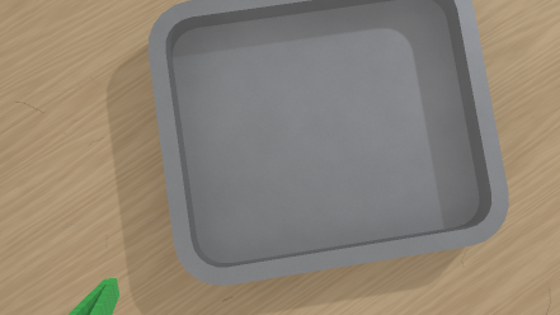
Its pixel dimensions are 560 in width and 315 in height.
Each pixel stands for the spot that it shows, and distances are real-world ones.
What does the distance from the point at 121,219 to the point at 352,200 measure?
108 millimetres

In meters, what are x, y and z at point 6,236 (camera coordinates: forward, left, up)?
(0.244, 0.125, -0.036)

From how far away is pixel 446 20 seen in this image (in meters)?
0.25

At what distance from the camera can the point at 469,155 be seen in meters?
0.24

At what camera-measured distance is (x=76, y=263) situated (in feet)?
0.80

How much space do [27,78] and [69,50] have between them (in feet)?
0.08

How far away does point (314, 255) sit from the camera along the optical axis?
0.738 ft

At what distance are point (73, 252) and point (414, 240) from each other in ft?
0.51

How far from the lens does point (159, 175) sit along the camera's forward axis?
246mm

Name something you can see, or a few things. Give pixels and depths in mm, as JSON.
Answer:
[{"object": "tray", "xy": [325, 126], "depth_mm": 245}]

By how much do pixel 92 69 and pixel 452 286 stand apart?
0.20 meters

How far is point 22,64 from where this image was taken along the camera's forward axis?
0.25 m

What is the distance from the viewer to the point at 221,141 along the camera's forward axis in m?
0.24

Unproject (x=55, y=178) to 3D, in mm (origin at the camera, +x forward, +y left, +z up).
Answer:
(247, 104, -10)

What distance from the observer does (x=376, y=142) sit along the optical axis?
244 millimetres
